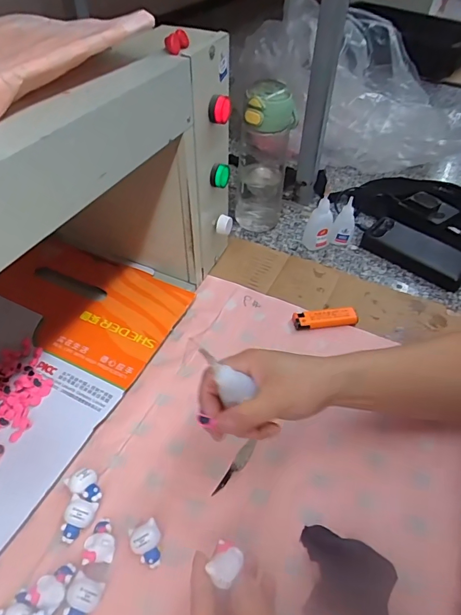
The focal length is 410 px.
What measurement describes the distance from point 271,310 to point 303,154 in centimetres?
36.1

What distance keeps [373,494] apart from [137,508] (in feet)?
0.72

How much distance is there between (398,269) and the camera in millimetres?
606

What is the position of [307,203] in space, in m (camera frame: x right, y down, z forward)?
(0.136, -0.185, 0.735)

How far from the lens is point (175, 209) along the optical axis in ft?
1.58

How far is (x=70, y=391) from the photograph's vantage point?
0.44 metres

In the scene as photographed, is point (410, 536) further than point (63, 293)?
No

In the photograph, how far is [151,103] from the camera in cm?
35.7

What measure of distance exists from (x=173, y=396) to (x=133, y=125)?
0.884 ft

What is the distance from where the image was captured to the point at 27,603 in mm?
313

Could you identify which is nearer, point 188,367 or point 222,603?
point 222,603

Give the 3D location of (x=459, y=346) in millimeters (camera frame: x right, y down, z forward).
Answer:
(209, 36, 379)

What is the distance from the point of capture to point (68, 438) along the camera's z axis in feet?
1.33

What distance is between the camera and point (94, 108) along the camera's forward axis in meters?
0.30

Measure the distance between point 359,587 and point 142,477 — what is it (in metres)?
0.21

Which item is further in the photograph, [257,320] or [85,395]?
[257,320]

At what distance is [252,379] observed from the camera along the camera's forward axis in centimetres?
33.1

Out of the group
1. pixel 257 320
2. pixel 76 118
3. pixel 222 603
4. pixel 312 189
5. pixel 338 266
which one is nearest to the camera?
pixel 222 603

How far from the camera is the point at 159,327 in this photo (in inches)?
19.74

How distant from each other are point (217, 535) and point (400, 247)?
458 millimetres

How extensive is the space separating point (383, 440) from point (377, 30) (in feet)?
2.57

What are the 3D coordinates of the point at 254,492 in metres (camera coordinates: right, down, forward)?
(0.023, 0.175, 0.393)

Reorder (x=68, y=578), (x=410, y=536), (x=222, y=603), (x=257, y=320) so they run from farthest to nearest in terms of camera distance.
(x=257, y=320) → (x=410, y=536) → (x=68, y=578) → (x=222, y=603)
